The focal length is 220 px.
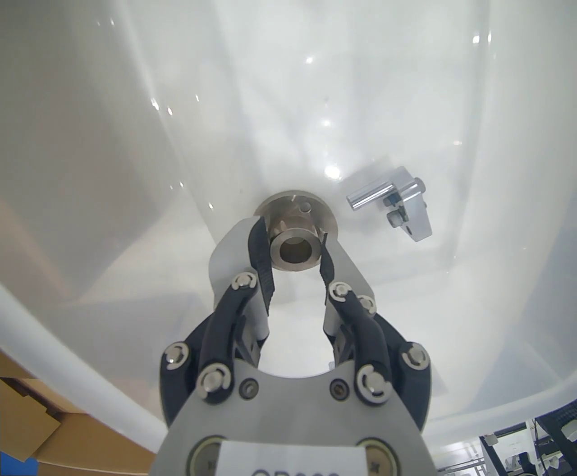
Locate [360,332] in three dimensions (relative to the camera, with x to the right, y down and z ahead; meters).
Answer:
(0.026, 0.032, 0.073)

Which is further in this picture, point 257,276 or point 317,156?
point 317,156

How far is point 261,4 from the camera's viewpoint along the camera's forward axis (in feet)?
0.289

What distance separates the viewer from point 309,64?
0.330ft

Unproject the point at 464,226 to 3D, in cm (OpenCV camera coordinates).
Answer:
(12.5, -0.9, 14.6)

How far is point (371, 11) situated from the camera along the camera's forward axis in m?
0.090

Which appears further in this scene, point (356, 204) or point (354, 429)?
point (356, 204)

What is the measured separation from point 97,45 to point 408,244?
0.664 ft

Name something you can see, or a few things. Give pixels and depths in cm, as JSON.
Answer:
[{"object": "white tub", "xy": [134, 134], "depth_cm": 10.3}]

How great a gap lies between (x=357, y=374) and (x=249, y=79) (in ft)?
0.426

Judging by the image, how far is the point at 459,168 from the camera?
0.126m

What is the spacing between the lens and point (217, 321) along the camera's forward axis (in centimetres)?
7.8

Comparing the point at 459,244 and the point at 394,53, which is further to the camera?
the point at 459,244

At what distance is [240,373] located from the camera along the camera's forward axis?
2.50 inches

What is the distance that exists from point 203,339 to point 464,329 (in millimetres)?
254

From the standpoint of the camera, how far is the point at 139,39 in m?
0.091

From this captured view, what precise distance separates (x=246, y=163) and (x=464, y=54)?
125mm

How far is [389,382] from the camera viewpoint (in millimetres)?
59
